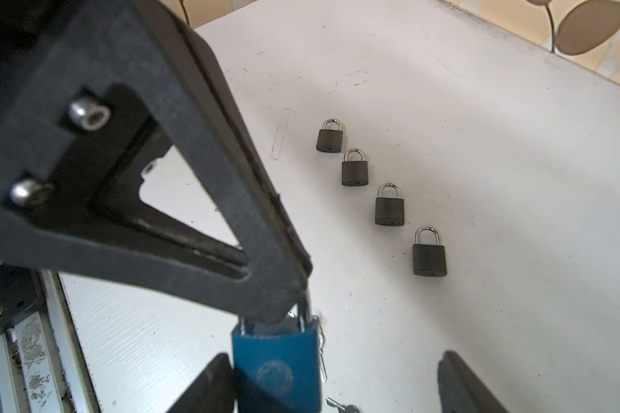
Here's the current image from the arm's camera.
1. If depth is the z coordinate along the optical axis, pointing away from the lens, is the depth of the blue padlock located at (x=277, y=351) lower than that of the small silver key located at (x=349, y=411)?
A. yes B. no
A.
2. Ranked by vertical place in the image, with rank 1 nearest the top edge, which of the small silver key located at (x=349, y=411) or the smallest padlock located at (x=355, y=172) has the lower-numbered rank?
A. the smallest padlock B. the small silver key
A.
